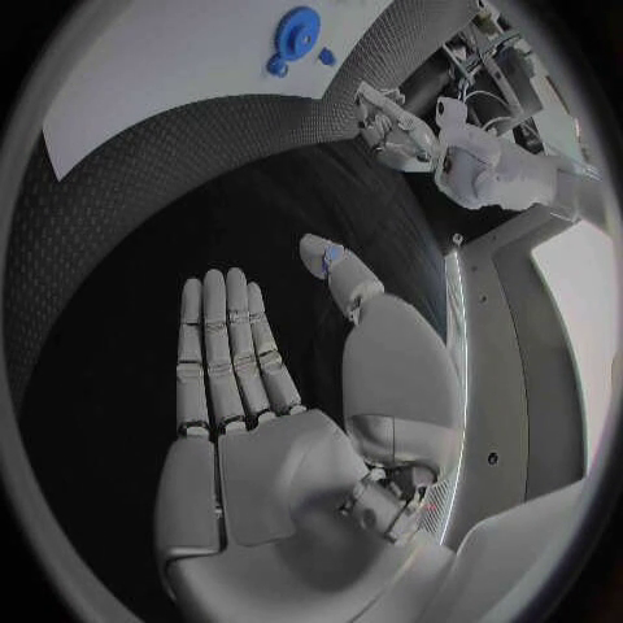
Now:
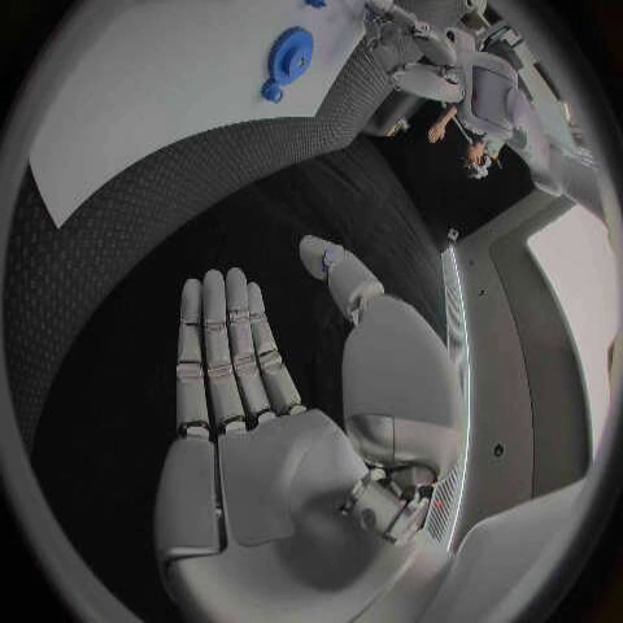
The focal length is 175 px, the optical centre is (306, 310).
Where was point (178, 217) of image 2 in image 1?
[177, 186]
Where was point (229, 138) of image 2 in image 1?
[232, 110]
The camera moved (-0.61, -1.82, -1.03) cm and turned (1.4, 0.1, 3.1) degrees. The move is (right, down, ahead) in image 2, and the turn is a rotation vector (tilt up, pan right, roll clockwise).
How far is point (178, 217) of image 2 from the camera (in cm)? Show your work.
Same point in image 1: (177, 186)
Lens distortion: too large to triangulate
Depth by eye ≈ 18.8 cm
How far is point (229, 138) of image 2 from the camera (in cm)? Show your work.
Same point in image 1: (232, 110)
Lens distortion: too large to triangulate
Depth by eye ≈ 16.8 cm
